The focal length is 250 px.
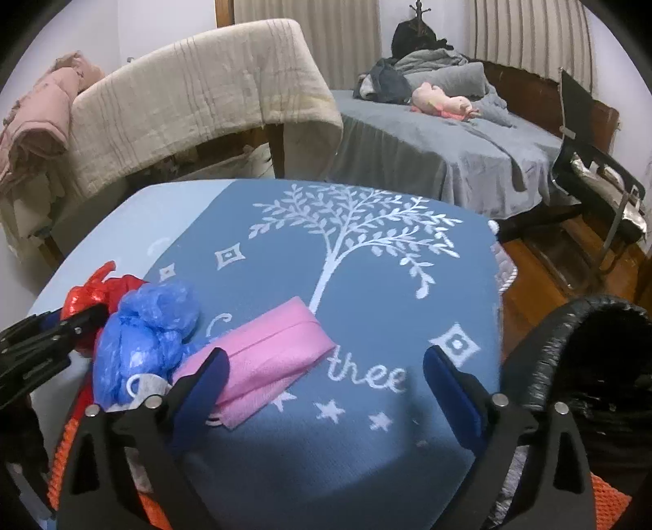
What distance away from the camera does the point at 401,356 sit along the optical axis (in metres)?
0.136

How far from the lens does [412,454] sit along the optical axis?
9.7 cm

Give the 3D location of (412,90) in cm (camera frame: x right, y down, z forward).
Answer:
(50.1, -108.6, 108.4)

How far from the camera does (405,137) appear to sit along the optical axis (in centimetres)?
65.6

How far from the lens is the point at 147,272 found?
0.660 ft

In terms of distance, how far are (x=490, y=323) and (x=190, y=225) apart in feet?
0.983

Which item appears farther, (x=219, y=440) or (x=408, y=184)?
(x=408, y=184)

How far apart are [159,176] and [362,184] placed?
173.3cm

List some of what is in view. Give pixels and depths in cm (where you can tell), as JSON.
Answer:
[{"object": "black-lined trash bin", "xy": [591, 367]}, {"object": "pink pouch", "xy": [264, 363], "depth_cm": 11.5}, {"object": "blue bag", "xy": [142, 343], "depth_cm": 11.3}, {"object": "black chair", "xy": [577, 105]}, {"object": "table cover", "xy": [366, 285], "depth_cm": 17.5}, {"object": "red bag", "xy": [89, 298]}]

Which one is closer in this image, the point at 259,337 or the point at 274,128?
the point at 259,337

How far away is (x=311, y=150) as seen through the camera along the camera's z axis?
20.37 inches

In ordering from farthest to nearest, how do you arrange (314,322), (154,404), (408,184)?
(408,184) > (314,322) > (154,404)

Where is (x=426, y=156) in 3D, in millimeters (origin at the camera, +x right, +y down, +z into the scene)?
(270, -325, 577)

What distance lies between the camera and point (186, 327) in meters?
0.140

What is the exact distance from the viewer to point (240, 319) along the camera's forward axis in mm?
161

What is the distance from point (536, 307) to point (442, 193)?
2.036ft

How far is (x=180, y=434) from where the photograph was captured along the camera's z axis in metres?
0.061

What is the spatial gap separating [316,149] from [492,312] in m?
0.499
